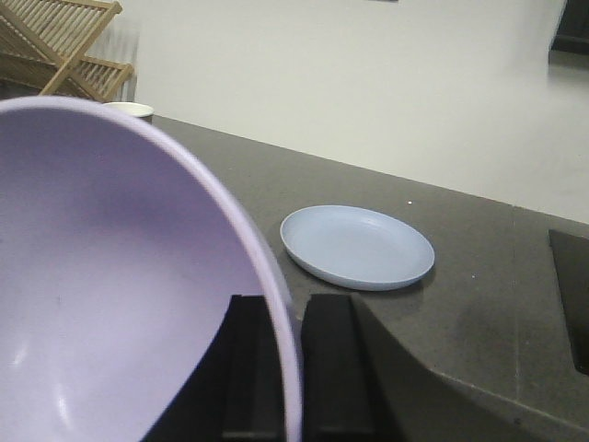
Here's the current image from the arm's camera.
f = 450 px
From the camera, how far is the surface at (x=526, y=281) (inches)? Roughly 26.5 in.
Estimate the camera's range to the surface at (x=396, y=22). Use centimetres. 94.8 cm.
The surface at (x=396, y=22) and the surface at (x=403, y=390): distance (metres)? About 0.984 m, straight-line.
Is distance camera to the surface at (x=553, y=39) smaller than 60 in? Yep
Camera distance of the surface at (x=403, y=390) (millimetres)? Close to 75 mm.
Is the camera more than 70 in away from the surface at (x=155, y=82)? Nope
